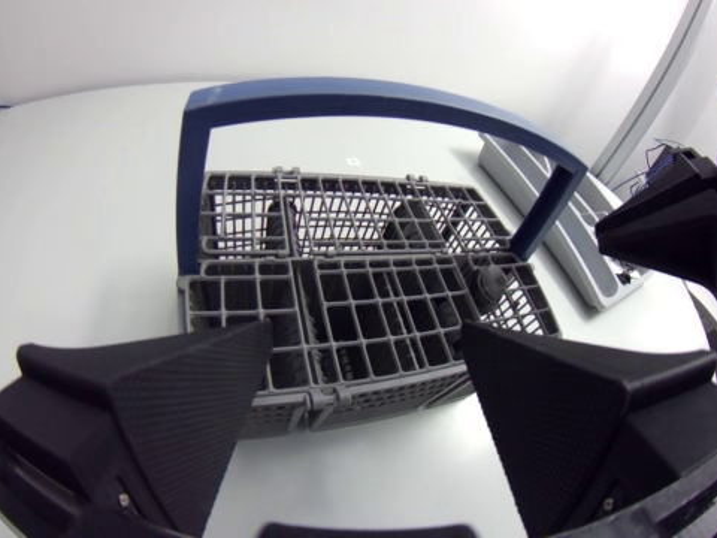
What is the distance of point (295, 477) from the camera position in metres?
0.207

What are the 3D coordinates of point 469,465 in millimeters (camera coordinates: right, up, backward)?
(91, -167, -240)

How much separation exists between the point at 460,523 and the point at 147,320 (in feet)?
0.990

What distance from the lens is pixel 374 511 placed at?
0.202 metres

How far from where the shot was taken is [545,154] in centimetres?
14.3

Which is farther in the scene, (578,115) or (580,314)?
(578,115)

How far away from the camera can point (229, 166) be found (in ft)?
1.258

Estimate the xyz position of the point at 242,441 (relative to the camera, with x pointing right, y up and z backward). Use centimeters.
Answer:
(-8.4, -12.6, -21.3)

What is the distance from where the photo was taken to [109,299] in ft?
0.792

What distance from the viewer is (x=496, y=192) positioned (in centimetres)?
51.5

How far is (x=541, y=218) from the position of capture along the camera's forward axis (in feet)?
0.652

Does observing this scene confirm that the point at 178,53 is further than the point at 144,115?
Yes

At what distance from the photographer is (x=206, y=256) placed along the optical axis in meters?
0.156

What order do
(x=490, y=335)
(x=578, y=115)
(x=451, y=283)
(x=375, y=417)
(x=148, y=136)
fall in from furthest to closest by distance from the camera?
1. (x=578, y=115)
2. (x=148, y=136)
3. (x=375, y=417)
4. (x=451, y=283)
5. (x=490, y=335)

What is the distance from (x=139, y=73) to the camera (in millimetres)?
458

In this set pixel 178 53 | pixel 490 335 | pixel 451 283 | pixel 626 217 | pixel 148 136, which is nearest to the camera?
pixel 490 335

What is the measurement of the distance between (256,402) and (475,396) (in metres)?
0.222

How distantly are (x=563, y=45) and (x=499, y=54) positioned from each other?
23.0 centimetres

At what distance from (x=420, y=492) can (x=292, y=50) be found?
68.7 cm

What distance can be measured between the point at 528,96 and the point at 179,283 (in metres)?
0.971

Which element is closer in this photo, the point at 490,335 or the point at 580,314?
the point at 490,335

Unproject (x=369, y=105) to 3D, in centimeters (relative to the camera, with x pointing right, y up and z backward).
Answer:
(0.4, 5.8, -11.0)

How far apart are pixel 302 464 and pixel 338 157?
0.381 m
